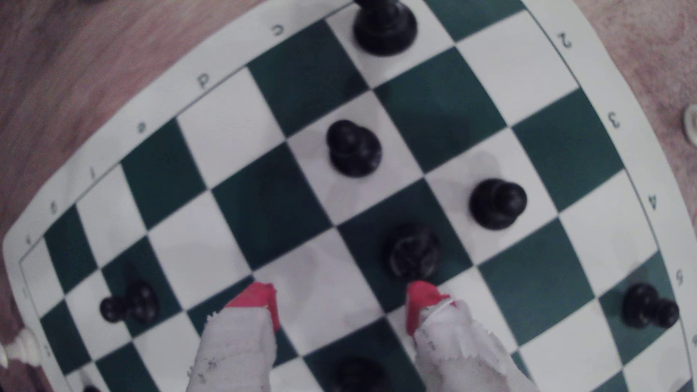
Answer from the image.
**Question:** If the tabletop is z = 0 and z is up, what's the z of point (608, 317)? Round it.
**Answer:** 0 cm.

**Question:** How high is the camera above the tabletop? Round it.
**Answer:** 16 cm.

